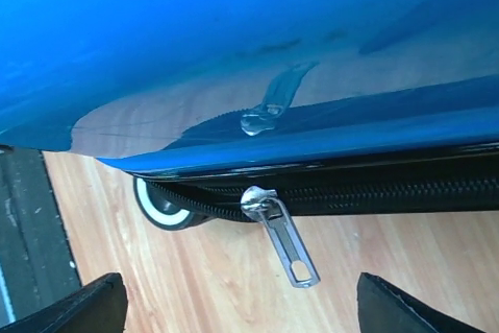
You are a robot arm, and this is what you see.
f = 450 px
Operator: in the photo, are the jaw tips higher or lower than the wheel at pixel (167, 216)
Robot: Lower.
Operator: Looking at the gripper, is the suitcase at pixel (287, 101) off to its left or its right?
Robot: Right.
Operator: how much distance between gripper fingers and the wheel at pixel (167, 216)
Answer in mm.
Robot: About 136 mm.
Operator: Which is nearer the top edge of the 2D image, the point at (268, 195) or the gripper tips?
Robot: The point at (268, 195).
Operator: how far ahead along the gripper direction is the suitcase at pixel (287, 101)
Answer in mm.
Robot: About 7 mm.
